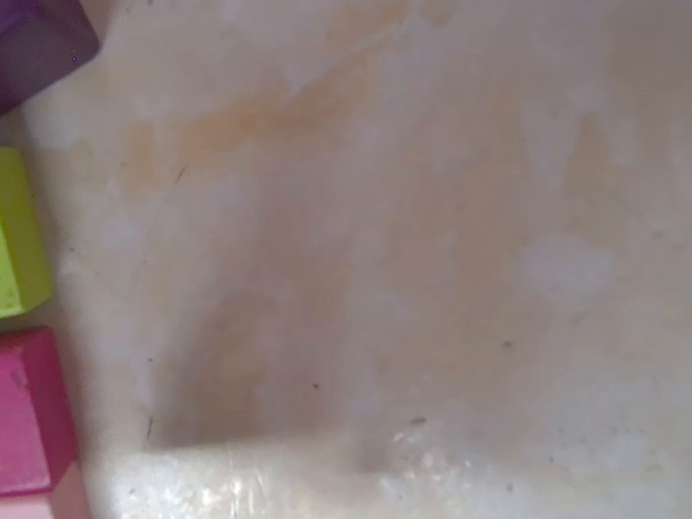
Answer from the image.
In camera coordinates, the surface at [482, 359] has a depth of 11.4 centimeters.
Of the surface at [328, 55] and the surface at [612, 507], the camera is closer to the surface at [328, 55].
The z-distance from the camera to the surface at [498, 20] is 10.4 centimeters.
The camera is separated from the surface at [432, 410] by 11.4 centimeters.
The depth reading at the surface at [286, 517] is 11.3 centimeters.
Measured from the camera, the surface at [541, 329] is 11.5 centimeters away.
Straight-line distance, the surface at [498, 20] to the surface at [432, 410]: 7.1 centimeters.
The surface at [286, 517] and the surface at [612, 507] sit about 6.8 centimeters from each other.
